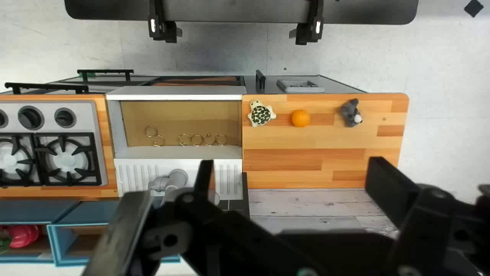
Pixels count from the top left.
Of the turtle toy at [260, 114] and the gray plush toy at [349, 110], the turtle toy is less tall.
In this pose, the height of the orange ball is 0.03 m.
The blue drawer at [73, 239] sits 0.67 m from the camera.
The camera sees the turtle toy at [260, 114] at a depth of 0.67 m.
